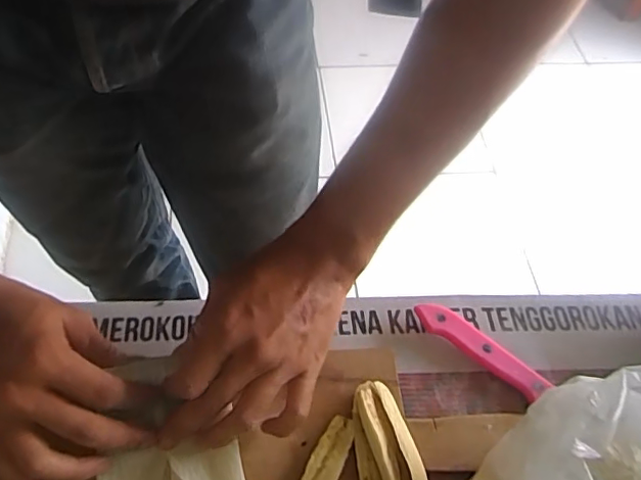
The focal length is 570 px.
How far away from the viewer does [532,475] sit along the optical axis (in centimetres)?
29.7

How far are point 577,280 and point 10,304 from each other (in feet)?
6.83

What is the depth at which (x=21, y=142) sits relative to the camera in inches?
18.09

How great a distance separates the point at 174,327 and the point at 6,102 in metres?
0.21

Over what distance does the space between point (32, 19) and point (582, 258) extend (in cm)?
214.2

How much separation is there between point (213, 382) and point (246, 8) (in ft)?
0.89

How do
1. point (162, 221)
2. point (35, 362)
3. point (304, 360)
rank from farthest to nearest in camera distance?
1. point (162, 221)
2. point (304, 360)
3. point (35, 362)

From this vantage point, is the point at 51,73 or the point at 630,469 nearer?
the point at 630,469

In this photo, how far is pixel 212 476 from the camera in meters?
0.36

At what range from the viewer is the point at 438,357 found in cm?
44.2

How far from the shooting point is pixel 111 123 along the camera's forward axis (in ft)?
1.75

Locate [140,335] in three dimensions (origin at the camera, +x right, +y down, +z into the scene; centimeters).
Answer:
(-13.8, 7.3, 43.1)

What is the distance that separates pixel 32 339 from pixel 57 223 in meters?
0.28

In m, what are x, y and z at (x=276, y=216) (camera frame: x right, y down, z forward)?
(-0.043, -0.023, 0.554)

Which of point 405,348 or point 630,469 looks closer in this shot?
point 630,469

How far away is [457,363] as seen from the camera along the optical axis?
438 millimetres

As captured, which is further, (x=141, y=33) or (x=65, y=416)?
(x=141, y=33)

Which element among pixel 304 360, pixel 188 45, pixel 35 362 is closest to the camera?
pixel 35 362

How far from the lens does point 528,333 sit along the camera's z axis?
0.46m

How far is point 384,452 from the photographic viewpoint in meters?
0.37

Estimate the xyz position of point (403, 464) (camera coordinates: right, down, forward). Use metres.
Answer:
(0.052, 0.142, 0.368)

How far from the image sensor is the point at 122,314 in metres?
0.44

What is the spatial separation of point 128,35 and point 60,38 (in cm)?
4.6
